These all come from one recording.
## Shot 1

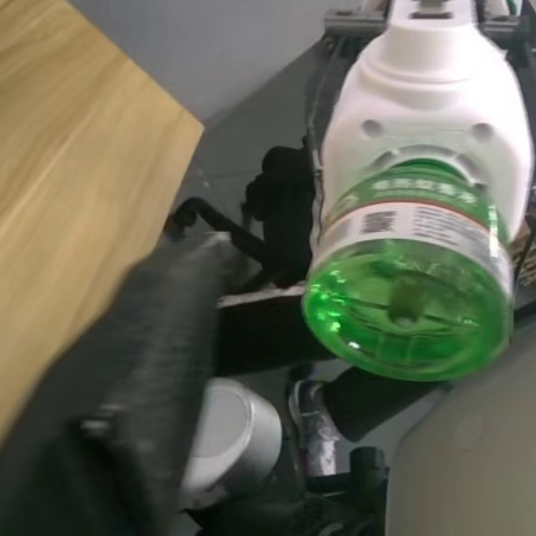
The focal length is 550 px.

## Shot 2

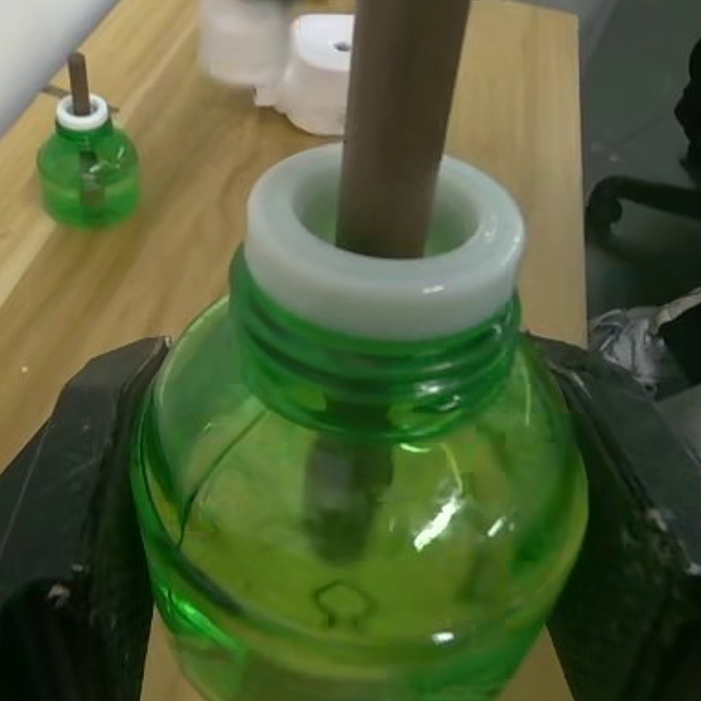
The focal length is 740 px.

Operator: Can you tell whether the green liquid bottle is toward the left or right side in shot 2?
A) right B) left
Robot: B) left
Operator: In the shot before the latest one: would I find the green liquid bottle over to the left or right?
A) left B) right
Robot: B) right
